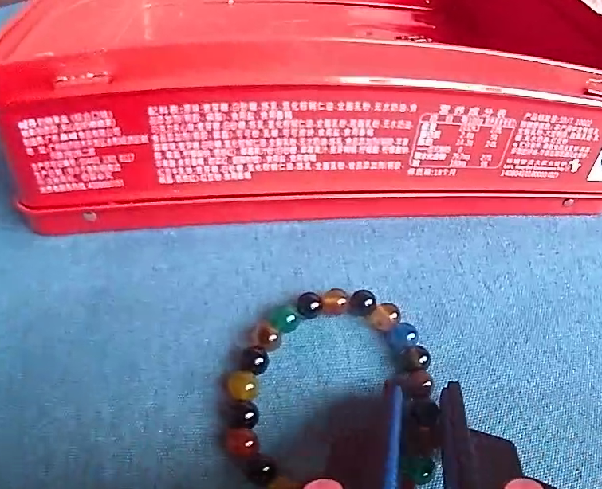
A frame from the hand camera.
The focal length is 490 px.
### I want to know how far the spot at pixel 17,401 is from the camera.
About 12.0cm.

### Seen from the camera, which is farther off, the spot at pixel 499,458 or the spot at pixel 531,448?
It would be the spot at pixel 531,448.

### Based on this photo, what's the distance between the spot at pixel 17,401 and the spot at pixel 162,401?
~4.6cm

